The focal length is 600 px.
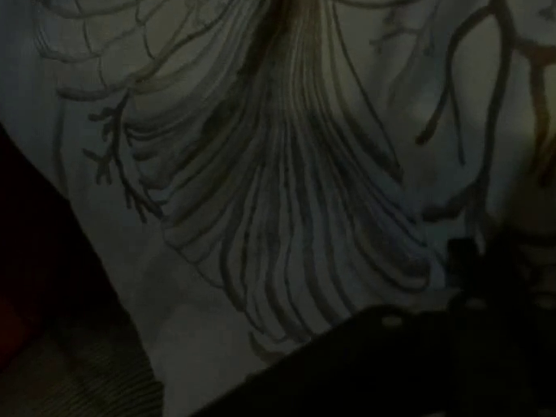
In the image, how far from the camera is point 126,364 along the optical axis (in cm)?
42.3

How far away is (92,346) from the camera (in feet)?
1.492

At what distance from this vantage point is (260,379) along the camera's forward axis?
10.4 centimetres

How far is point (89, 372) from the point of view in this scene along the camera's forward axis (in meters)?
0.443

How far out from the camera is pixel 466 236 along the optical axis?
5.99 inches

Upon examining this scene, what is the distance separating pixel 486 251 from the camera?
147 mm

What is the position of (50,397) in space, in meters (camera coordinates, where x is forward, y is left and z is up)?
(0.458, 0.160, -0.135)

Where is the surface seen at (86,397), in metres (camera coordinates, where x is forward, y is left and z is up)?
(0.431, 0.128, -0.129)

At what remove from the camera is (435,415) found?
120 mm

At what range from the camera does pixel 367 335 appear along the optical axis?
11.4 cm

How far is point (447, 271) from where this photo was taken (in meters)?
0.155
